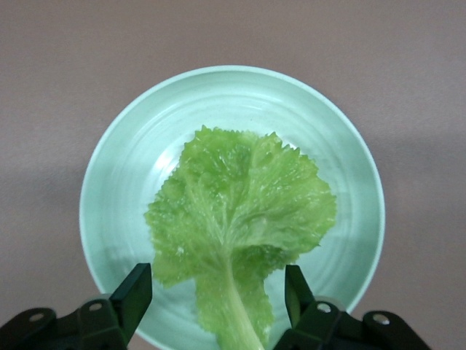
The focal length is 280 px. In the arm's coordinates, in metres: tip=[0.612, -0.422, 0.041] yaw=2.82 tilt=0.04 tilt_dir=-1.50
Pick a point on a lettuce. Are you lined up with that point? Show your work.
Lettuce: at (240, 211)
Spot straight below the gripper: (218, 280)
Offset right in the image ≈ 0.015 m
Offset up in the image ≈ 0.042 m
Image right, in the arm's axes = (cos(yaw), sin(yaw)) = (cos(2.82), sin(2.82)) = (-0.949, 0.316)
Image up, in the arm's axes = (-sin(yaw), cos(yaw)) = (-0.316, -0.949)
Move = offset right × image right + offset up × image up = 0.015 × (-0.949, 0.316) + 0.042 × (-0.316, -0.949) = (-0.028, -0.035) m
New position = tip + move = (0.612, -0.422) + (-0.028, -0.035) = (0.584, -0.457) m
Length of the move = √((-0.028)² + (-0.035)²) = 0.045 m
Lined up (within 0.02 m)? 0.045 ≥ 0.02, so no
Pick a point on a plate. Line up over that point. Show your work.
Plate: at (119, 157)
Spot straight below the gripper: (218, 280)
Offset right in the image ≈ -0.066 m
Offset up in the image ≈ 0.076 m
Image right, in the arm's axes = (cos(yaw), sin(yaw)) = (cos(2.82), sin(2.82)) = (-0.949, 0.316)
Image up, in the arm's axes = (-sin(yaw), cos(yaw)) = (-0.316, -0.949)
Move = offset right × image right + offset up × image up = -0.066 × (-0.949, 0.316) + 0.076 × (-0.316, -0.949) = (0.039, -0.093) m
New position = tip + move = (0.612, -0.422) + (0.039, -0.093) = (0.651, -0.515) m
Length of the move = √(0.039² + (-0.093)²) = 0.101 m
Lined up before moving (within 0.02 m)? 0.101 ≥ 0.02, so no
